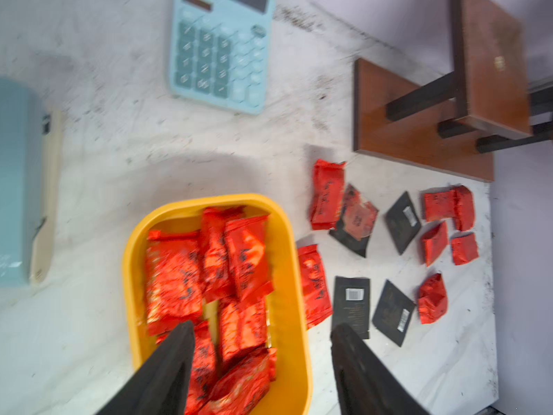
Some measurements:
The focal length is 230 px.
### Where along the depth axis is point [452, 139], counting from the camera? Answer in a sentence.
The depth is 523 mm.

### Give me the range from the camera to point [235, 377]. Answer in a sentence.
That's 245 mm.

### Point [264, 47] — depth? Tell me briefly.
Roughly 302 mm from the viewpoint.

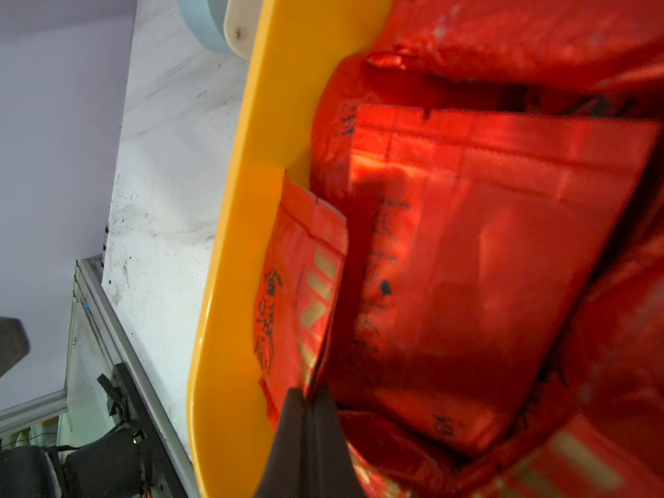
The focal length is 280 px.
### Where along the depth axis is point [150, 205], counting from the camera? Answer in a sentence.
The depth is 275 mm.

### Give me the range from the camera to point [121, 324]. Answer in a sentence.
That's 336 mm.

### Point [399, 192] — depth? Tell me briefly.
Roughly 74 mm from the viewpoint.

